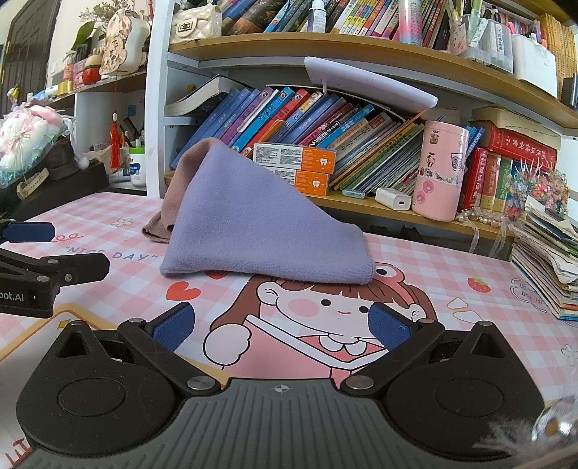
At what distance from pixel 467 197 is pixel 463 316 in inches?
12.28

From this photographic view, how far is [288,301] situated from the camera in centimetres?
25.0

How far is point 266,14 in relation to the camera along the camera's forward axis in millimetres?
407

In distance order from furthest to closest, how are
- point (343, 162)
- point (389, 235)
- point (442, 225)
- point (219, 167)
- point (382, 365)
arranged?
1. point (389, 235)
2. point (343, 162)
3. point (442, 225)
4. point (219, 167)
5. point (382, 365)

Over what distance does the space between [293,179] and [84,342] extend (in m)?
0.436

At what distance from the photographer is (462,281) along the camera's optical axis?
0.297 metres

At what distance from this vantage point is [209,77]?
0.627 meters

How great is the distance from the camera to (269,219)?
32.4cm

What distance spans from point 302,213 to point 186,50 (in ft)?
1.389

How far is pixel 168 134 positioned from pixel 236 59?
22.7 cm

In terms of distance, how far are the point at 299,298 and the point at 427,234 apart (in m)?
0.454

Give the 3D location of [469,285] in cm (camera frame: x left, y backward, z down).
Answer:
(-25.0, -28.8, 5.9)

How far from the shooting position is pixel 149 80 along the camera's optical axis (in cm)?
43.3

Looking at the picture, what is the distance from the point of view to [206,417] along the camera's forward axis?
0.044 meters

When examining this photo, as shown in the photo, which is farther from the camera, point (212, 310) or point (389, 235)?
point (389, 235)

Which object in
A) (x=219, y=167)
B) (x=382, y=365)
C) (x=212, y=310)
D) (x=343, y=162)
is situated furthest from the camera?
(x=343, y=162)

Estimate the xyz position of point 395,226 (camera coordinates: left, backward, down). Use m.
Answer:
(-0.304, -0.665, -0.036)

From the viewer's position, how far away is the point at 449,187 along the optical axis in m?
0.369

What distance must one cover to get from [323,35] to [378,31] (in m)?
0.130

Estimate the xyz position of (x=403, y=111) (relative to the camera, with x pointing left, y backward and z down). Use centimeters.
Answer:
(-22.8, -41.7, -23.7)

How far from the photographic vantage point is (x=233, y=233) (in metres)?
0.307

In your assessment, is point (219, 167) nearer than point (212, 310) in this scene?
No

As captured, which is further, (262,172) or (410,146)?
(410,146)
